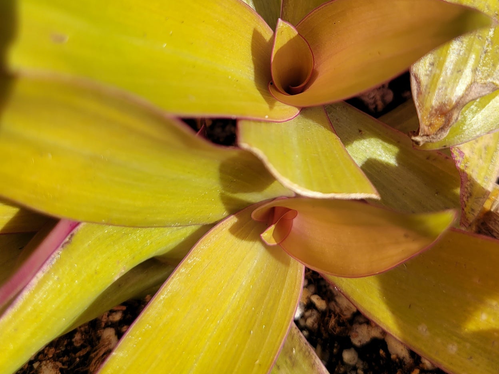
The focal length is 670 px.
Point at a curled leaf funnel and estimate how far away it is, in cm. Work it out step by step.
Location: (348, 234)
Endpoints: (252, 216), (437, 238)
Size in pixels = sqrt((437 - 252)^2 + (238 - 216)^2) = 186 px
True size: about 5.9 cm
Depth = focal length * true size / size in pixels = 670 * 5.9 / 186 = 21.3 cm
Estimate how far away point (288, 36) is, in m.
0.229
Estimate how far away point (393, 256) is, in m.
0.200
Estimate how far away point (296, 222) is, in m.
0.233
